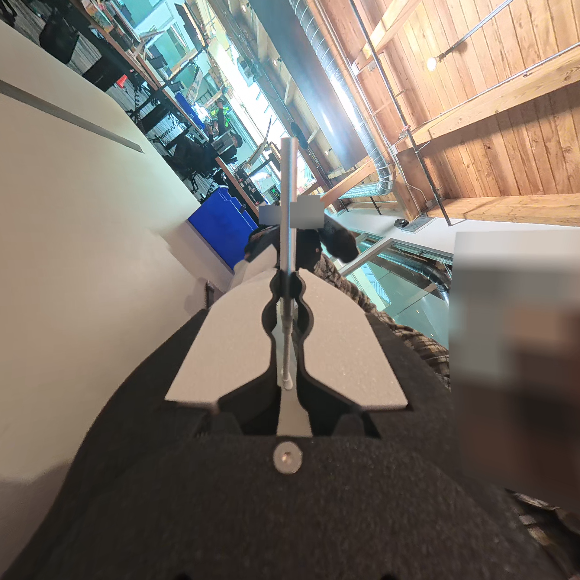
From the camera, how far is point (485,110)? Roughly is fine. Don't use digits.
two hundred twenty-four centimetres
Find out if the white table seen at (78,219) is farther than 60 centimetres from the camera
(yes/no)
no
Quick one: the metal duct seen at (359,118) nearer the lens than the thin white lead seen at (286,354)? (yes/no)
no
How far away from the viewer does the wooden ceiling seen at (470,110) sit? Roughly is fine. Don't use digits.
two hundred thirty-seven centimetres
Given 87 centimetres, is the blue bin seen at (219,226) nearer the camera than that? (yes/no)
yes
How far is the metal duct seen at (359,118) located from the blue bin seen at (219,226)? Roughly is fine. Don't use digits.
three hundred eighty-three centimetres
